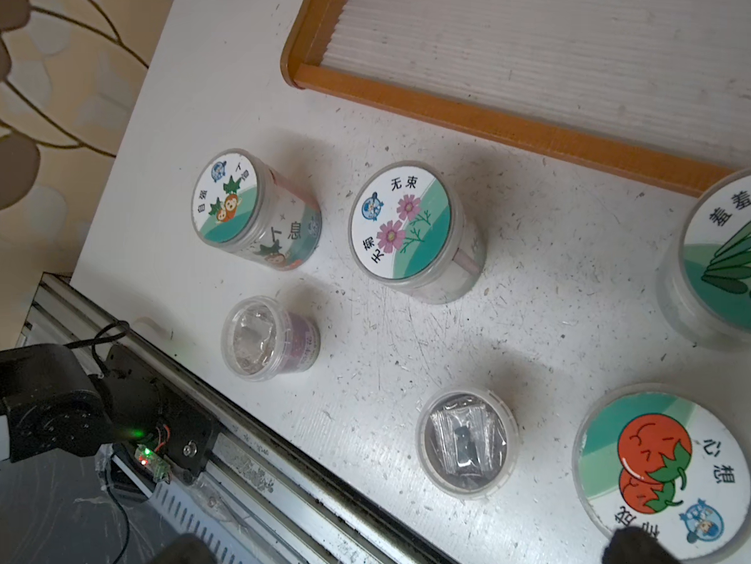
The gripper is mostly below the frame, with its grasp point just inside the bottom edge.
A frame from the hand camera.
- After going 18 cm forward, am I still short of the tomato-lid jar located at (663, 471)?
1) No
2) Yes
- 1) No
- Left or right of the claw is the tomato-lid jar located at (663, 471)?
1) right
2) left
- 1) right
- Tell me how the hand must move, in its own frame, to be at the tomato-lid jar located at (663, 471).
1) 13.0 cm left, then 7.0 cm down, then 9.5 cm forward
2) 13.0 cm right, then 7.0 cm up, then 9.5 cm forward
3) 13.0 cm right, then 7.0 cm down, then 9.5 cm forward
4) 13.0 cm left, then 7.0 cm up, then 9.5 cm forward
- 3) 13.0 cm right, then 7.0 cm down, then 9.5 cm forward
